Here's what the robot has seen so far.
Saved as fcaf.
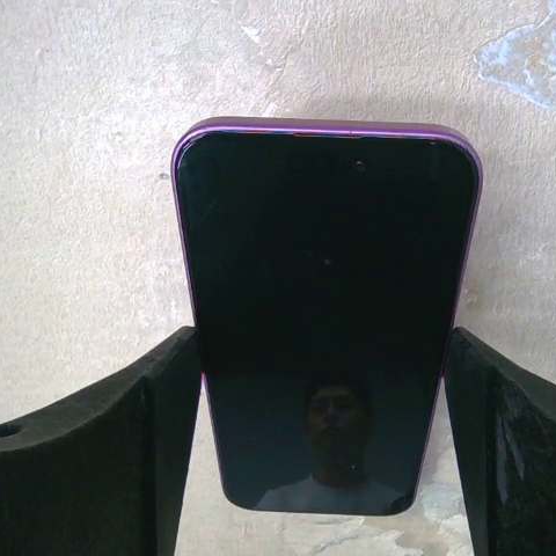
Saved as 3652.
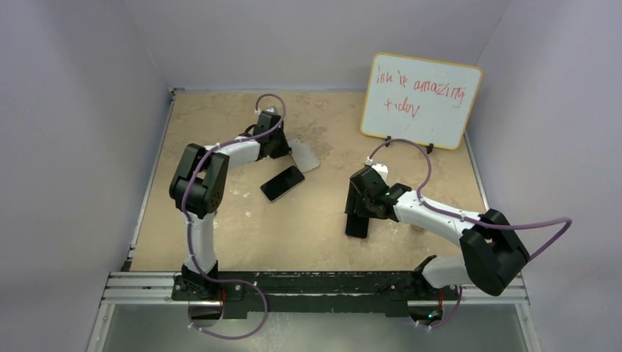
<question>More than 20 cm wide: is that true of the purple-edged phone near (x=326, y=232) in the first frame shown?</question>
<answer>No</answer>
